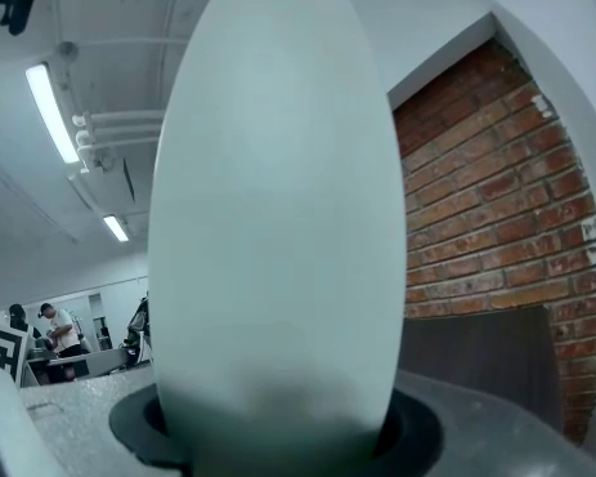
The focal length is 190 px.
dist the spot at pixel x=147, y=201 to the spot at pixel x=113, y=316 in metres?
Estimated: 2.92 m.

Tell me the distance between the camera and the spot at pixel x=157, y=97. Measure in metres.
1.54 m or so.

Camera distance of the spot at pixel x=94, y=310 in metres?
Around 3.03 m.

Which is closer to the camera if you compare the spot at pixel x=147, y=164 and the spot at pixel x=147, y=201?
The spot at pixel x=147, y=164.

Determine whether the spot at pixel x=152, y=152 or the spot at pixel x=107, y=249 is closer to the camera.
The spot at pixel x=152, y=152 is nearer.

Estimate how far the spot at pixel x=152, y=152 lies from the spot at pixel x=147, y=164 in the physical scene. Measure in metres.
It's about 0.26 m.

